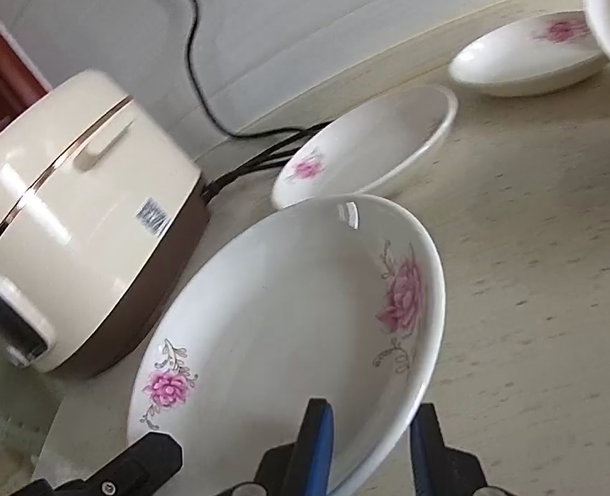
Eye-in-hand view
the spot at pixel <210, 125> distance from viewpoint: 50.8 cm
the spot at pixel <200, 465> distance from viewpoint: 16.1 cm
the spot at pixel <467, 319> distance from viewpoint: 16.9 cm
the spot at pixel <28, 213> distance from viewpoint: 27.8 cm
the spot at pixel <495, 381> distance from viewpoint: 14.1 cm
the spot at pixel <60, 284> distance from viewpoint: 29.5 cm
